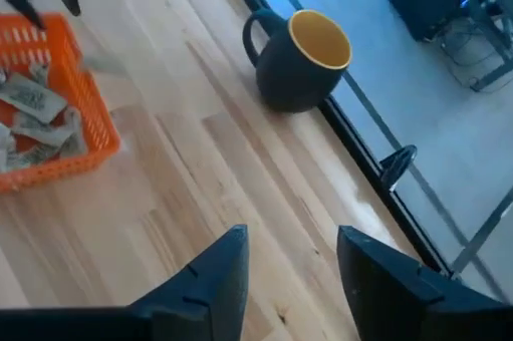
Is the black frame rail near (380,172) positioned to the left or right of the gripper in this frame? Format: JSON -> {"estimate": "right"}
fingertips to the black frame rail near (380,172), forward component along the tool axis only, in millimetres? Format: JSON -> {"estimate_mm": 343}
